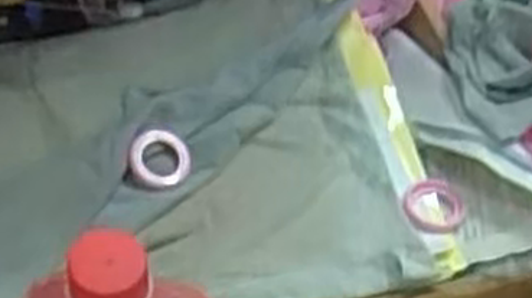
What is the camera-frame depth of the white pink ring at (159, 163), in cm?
67.4
